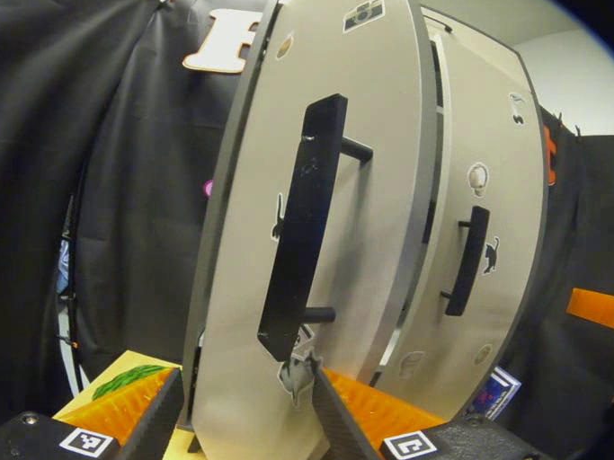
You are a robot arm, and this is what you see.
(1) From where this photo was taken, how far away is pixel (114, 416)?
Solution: 65 mm.
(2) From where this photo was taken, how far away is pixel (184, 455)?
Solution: 329 mm.
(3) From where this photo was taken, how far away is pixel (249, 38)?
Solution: 621 mm.
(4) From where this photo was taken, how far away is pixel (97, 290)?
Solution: 574 mm.
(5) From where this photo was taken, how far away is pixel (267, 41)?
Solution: 315 mm.
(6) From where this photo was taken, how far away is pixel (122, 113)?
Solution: 573 mm.
